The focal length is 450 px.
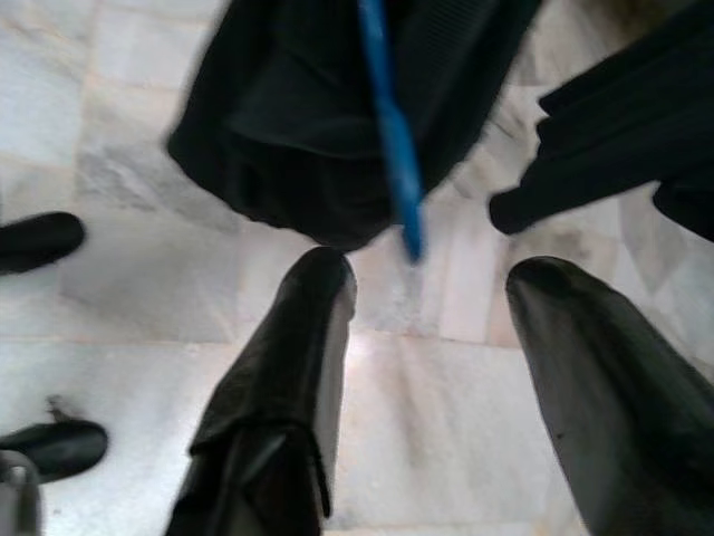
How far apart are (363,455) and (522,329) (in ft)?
2.361

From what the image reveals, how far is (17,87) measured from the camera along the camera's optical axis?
2.176ft

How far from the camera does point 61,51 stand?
2.309 feet

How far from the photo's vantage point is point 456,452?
81.5 cm

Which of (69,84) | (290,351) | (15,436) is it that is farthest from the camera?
(69,84)

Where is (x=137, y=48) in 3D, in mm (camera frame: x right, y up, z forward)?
(-372, 361, 751)

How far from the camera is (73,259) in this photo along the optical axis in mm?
625

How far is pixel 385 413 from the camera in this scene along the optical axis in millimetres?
779

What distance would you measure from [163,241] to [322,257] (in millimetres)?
665

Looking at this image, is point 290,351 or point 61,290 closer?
point 290,351

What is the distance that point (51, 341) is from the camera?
1.939ft

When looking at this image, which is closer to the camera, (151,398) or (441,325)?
(151,398)

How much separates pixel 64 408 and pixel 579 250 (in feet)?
3.427

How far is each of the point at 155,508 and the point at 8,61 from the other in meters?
0.681

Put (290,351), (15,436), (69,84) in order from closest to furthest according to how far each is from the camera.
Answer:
(290,351) → (15,436) → (69,84)

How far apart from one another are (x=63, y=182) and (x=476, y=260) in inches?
28.96

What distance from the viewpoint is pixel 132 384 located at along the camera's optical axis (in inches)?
24.39

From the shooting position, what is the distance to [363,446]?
0.752 meters

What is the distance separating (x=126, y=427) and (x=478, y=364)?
60.8 cm

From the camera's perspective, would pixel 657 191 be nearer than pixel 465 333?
Yes

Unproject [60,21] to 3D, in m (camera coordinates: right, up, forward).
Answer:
(-0.476, 0.386, 0.715)

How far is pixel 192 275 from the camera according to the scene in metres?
0.694

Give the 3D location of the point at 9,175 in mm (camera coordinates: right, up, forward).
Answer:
(-487, 122, 623)
